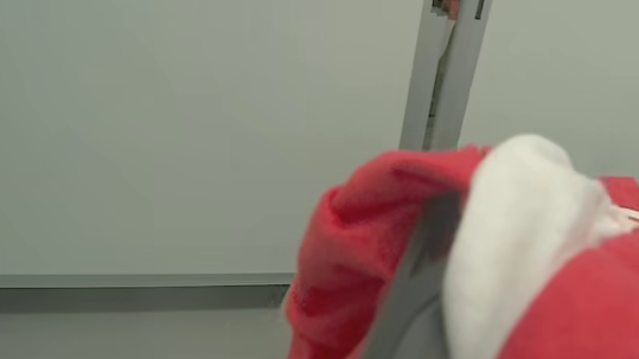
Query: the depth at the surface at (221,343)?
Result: Approximately 816 mm.
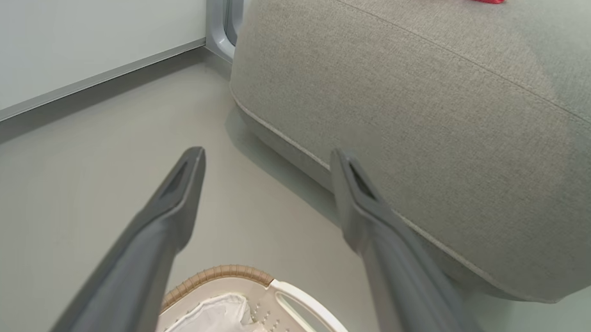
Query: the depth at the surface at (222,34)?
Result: Approximately 692 mm.
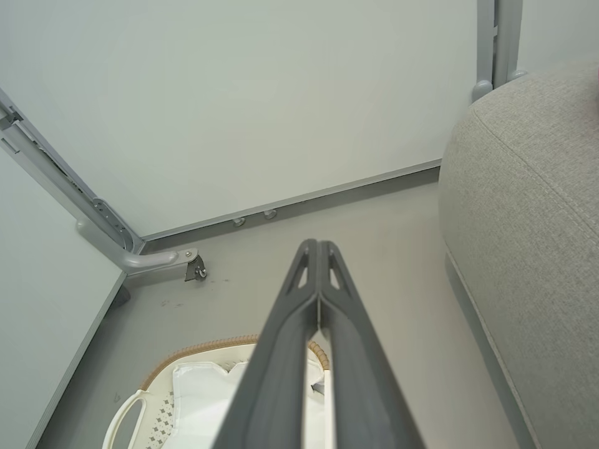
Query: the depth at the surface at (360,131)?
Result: Approximately 673 mm.
